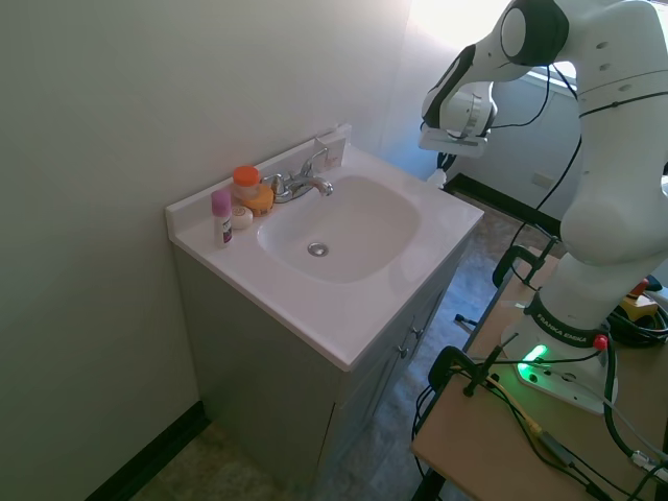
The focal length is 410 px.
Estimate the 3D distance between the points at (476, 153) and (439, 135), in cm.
13.0
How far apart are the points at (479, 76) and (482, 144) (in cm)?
34.8
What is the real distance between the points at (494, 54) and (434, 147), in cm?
40.2
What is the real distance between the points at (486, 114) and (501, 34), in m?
0.23
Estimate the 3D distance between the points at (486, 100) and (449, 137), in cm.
17.9
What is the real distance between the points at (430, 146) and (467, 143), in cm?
10.4
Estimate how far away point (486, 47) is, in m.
0.84
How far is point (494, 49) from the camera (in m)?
0.82
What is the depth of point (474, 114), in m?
1.00
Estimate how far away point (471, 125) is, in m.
1.02
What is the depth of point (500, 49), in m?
0.81
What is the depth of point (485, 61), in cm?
83.7
